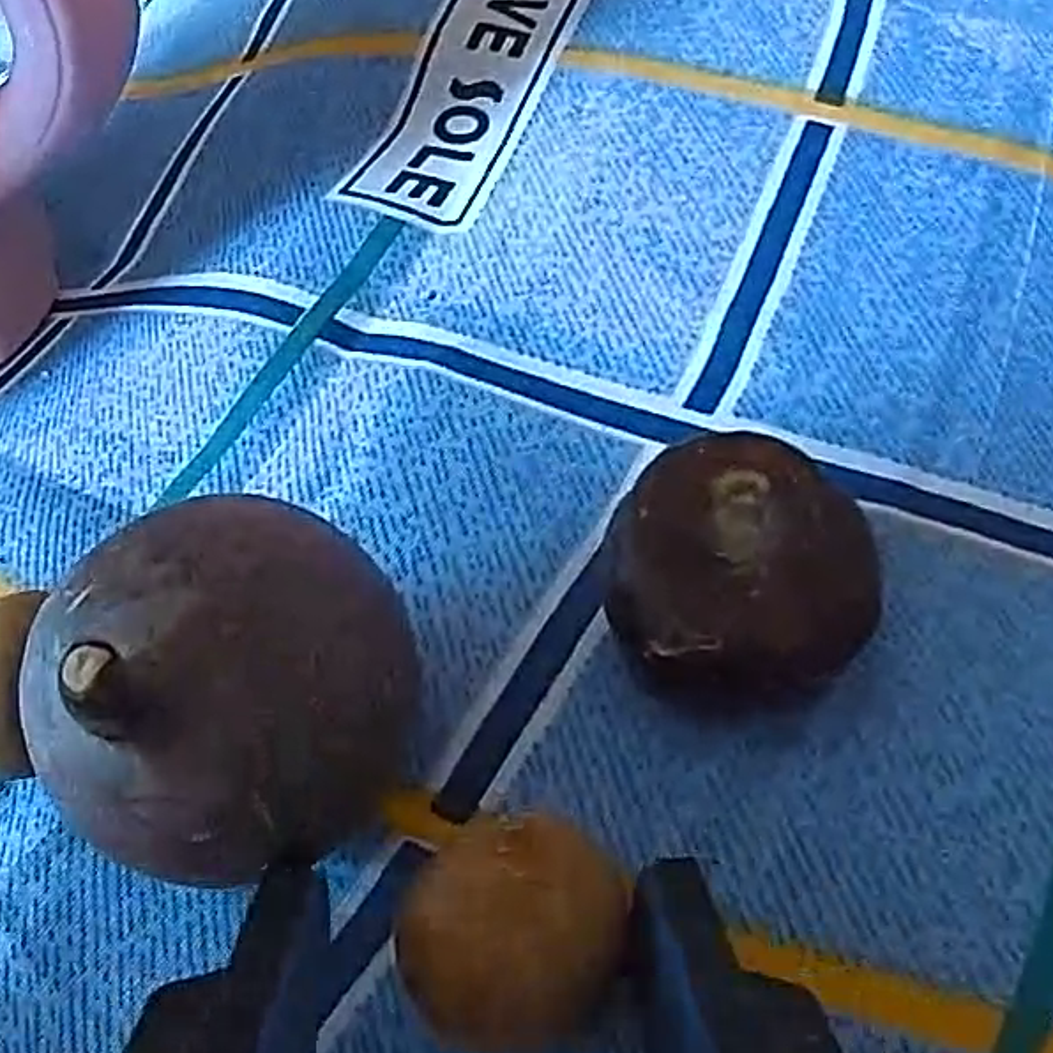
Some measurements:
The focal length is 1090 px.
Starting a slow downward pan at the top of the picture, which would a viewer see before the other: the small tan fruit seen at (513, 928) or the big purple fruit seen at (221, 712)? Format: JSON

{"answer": "the big purple fruit"}

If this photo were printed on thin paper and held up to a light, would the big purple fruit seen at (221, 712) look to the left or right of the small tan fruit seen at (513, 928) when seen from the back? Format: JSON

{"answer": "right"}

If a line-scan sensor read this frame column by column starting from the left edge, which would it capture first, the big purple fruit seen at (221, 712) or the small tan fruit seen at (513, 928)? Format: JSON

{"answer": "the big purple fruit"}

